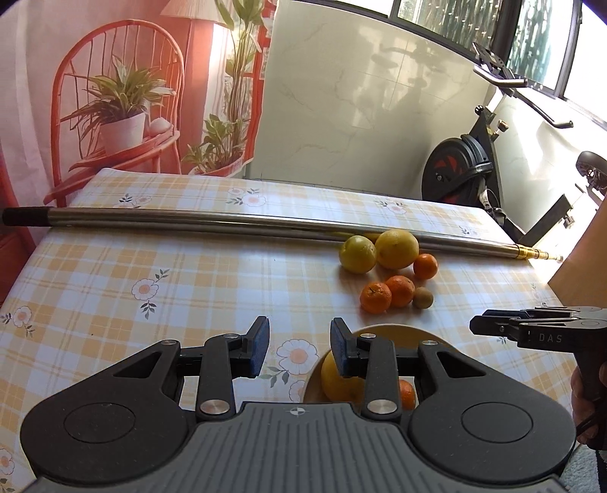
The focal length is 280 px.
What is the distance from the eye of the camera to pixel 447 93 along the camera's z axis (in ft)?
3.996

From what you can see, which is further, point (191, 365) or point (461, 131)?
point (461, 131)

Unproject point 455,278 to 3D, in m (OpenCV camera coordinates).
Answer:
(0.238, 0.032, 0.384)

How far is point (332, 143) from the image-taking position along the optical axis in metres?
1.385

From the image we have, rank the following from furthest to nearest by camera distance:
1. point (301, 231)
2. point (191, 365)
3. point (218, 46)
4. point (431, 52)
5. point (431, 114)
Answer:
point (431, 114) > point (431, 52) > point (218, 46) > point (301, 231) > point (191, 365)

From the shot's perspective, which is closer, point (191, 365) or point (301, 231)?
point (191, 365)

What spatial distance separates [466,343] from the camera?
293 mm

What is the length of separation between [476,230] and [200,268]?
0.536 meters

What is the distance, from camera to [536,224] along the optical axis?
736 millimetres

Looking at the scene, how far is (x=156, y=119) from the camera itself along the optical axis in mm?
615

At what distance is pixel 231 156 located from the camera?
3.419 ft

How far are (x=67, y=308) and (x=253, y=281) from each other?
0.218 m

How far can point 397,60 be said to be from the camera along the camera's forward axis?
110.1 centimetres

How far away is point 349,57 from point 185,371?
4.672 feet

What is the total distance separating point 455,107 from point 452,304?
1481mm

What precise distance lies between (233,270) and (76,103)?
499 mm

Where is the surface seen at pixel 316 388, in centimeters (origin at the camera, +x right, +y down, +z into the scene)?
(1.4, 10.3, 20.6)

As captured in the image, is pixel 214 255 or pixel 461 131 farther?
pixel 461 131

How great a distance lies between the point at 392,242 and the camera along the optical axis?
0.345 metres

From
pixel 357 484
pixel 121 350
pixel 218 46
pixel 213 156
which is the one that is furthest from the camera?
pixel 213 156

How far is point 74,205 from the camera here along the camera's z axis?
35.3cm

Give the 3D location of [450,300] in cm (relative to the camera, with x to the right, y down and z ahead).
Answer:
(20.9, 5.9, 34.6)

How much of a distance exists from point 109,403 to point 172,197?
410mm
